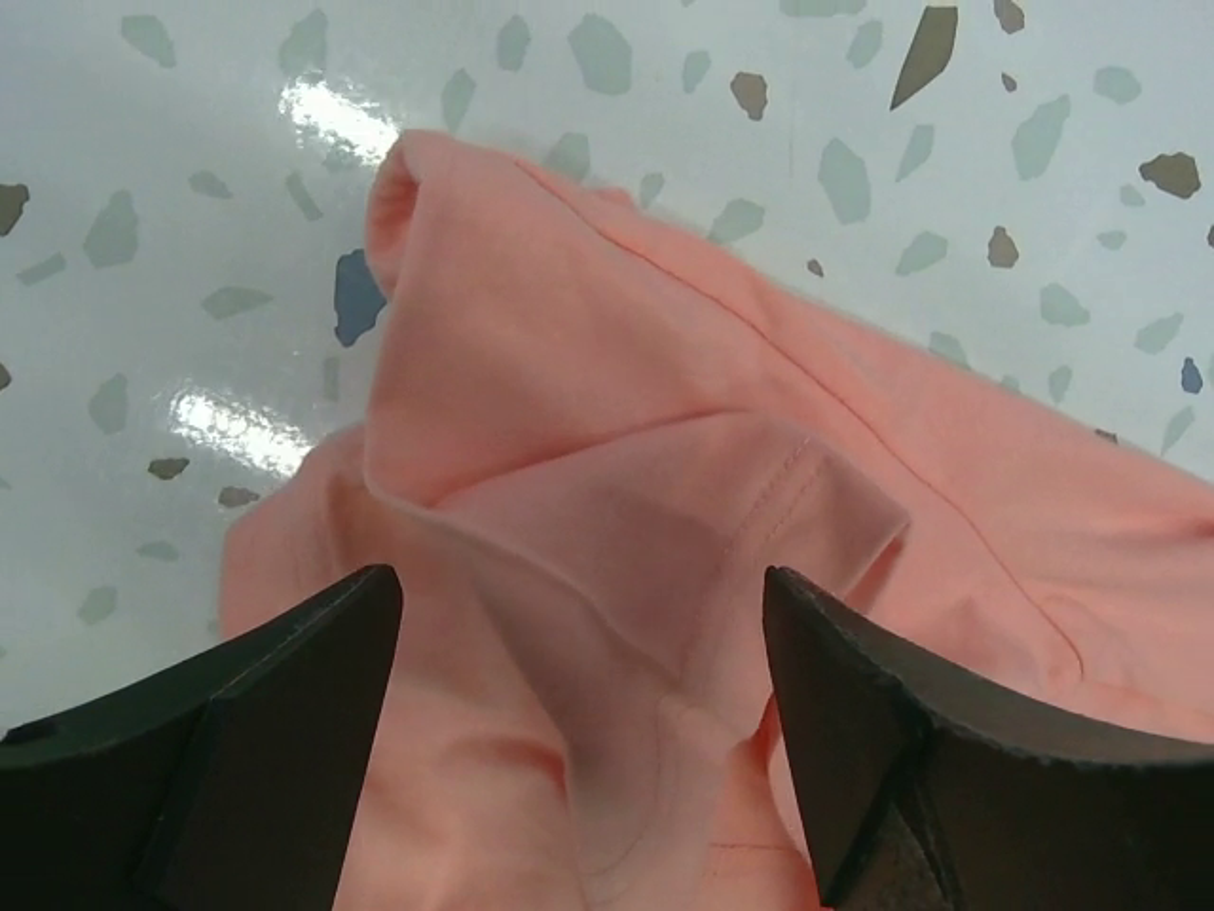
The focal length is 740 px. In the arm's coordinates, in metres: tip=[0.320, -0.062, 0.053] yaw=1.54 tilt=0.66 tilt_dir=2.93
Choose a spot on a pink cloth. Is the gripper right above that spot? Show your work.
Pink cloth: pixel (613, 426)
Where the gripper would land: (569, 551)
Error right in the image ~ 0.011 m
Error up in the image ~ 0.028 m
Image right, in the arm's axes = (cos(yaw), sin(yaw)) = (cos(1.54), sin(1.54)) = (0.031, 1.000)
Image up, in the arm's axes = (-sin(yaw), cos(yaw)) = (-1.000, 0.031)
Move = error right * image right + error up * image up = 0.011 * (0.031, 1.000) + 0.028 * (-1.000, 0.031) = (-0.028, 0.012) m
New position = tip + move = (0.320, -0.062) + (-0.028, 0.012) = (0.292, -0.050) m
Length of the move = sqrt((-0.028)**2 + 0.012**2) = 0.030 m
Lined up (within 0.02 m)? 0.030 >= 0.02, so no
